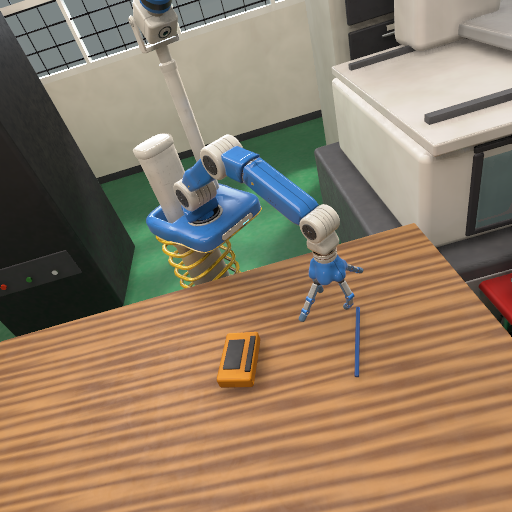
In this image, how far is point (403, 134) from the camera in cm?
159.8

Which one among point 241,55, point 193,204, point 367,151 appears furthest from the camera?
point 241,55

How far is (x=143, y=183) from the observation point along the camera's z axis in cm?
444.2

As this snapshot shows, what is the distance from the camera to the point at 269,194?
37.50 inches

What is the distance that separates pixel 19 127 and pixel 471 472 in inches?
98.13

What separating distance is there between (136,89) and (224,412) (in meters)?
3.95

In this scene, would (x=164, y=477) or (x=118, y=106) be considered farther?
(x=118, y=106)

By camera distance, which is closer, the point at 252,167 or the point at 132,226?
the point at 252,167

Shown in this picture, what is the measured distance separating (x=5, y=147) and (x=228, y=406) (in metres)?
1.83

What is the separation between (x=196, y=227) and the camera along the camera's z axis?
1.38 metres

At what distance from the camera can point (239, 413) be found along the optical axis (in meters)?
1.11

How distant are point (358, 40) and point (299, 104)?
202.5 centimetres

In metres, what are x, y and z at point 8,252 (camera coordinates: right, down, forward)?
(-1.539, -0.022, 2.422)

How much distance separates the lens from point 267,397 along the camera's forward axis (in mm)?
1122

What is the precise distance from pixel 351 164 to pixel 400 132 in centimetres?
86.0

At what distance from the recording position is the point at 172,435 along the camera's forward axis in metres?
1.11

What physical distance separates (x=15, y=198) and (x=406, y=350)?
219.3 centimetres

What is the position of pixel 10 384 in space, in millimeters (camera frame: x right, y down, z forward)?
(-897, 470, 1424)

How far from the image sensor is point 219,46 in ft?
13.19

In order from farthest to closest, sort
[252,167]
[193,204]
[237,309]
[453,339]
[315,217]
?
1. [237,309]
2. [193,204]
3. [453,339]
4. [252,167]
5. [315,217]

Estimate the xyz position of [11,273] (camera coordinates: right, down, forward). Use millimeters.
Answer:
(-1577, 113, 2512)

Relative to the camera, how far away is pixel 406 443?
936mm

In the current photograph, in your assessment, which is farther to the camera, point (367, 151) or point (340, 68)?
point (340, 68)
